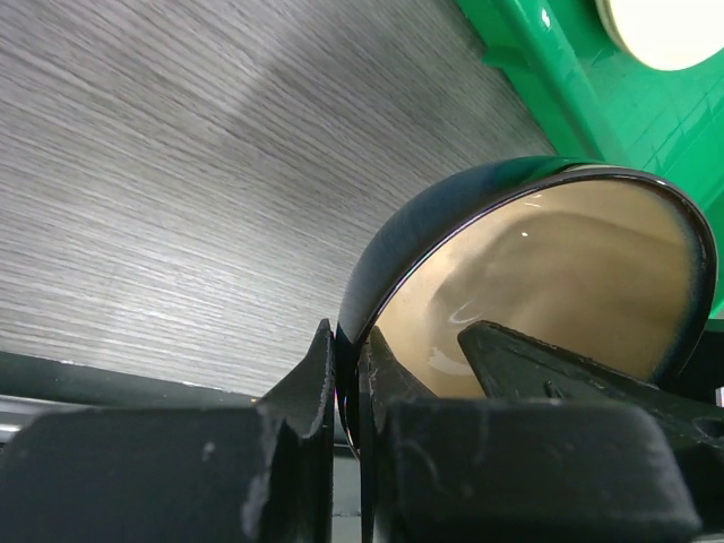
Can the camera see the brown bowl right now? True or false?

True.

